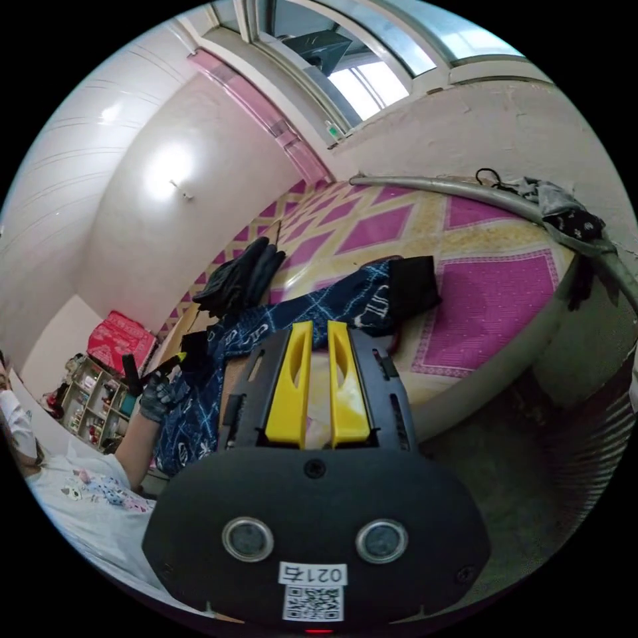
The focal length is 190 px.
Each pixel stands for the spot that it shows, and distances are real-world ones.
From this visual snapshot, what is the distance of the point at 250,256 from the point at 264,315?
1.069 ft

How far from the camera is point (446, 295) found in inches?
9.79

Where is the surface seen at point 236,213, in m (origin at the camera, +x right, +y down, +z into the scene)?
(-0.968, -1.290, 1.821)

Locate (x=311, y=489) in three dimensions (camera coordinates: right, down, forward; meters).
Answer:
(-0.003, 0.044, 0.039)

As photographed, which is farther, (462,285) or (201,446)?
(201,446)

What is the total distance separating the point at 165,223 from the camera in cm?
163.0

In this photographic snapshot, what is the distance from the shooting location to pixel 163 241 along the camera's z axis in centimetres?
176.3

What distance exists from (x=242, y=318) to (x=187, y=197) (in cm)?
212.5

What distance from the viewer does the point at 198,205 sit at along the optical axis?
163.8 cm

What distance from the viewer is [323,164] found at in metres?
1.407

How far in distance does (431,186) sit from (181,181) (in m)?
2.486

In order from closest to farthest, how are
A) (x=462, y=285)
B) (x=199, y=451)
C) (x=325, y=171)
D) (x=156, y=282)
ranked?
(x=462, y=285), (x=199, y=451), (x=325, y=171), (x=156, y=282)

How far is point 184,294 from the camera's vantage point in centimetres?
232.4

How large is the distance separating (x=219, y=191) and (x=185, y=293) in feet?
4.976

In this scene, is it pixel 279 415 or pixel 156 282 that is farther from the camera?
pixel 156 282

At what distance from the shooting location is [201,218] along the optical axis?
173.9cm

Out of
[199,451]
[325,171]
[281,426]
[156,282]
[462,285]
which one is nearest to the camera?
[281,426]

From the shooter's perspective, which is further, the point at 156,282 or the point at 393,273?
the point at 156,282

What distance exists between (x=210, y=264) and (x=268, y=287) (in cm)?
195.5

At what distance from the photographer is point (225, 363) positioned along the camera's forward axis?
546 mm

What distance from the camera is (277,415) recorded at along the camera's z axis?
6.6 centimetres

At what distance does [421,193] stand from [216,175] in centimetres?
217.0

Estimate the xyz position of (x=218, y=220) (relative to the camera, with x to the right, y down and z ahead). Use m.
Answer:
(-1.203, -1.234, 1.813)
